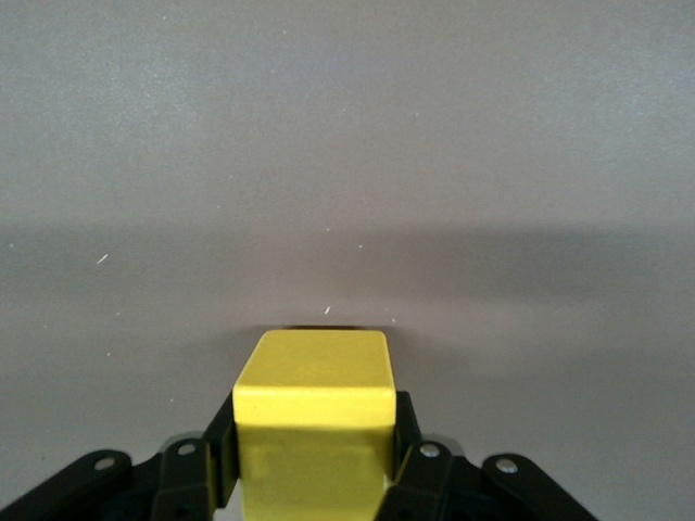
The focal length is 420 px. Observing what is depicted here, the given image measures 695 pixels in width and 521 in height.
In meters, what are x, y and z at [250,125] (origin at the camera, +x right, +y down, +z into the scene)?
(-0.040, -0.054, 0.166)

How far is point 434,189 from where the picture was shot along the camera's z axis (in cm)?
16.9

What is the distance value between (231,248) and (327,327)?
53 millimetres

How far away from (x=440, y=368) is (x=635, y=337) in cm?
8.5

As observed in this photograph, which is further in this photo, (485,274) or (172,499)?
(485,274)

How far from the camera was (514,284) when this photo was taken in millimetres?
176

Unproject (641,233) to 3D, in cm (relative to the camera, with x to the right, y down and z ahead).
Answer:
(11.9, -1.2, 17.0)

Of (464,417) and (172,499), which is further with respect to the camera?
(464,417)

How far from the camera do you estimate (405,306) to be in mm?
179

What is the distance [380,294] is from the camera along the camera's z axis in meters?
0.178

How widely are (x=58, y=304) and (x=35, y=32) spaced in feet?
0.362

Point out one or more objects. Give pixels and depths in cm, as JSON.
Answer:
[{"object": "yellow block", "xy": [315, 418], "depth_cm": 12.9}]

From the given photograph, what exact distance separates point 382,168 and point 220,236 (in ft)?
0.238

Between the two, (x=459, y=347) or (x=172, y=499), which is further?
(x=459, y=347)

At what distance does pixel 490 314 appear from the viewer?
17.9 cm

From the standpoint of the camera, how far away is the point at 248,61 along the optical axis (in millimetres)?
162

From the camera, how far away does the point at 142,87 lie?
165 mm

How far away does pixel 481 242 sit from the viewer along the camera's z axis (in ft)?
0.567
